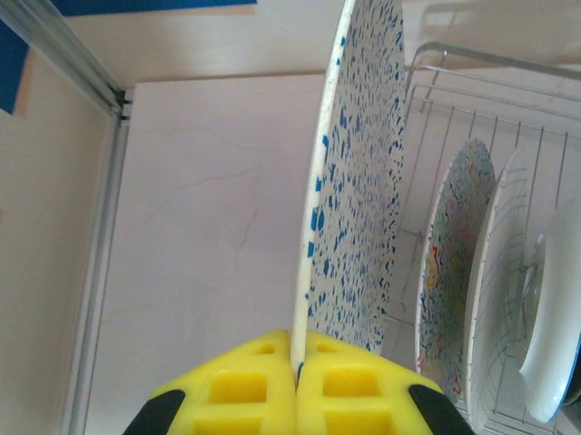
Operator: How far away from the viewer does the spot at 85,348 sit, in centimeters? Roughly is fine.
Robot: I'd estimate 48 centimeters.
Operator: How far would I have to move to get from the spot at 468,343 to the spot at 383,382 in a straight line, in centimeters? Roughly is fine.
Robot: Looks like 19 centimeters.
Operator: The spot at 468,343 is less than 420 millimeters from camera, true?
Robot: yes
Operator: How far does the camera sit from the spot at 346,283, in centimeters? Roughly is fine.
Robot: It's 16 centimeters away.
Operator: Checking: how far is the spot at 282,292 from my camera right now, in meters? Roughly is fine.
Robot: The camera is 0.46 meters from the spot at 282,292.
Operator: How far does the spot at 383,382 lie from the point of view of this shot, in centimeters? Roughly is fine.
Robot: About 6 centimeters.
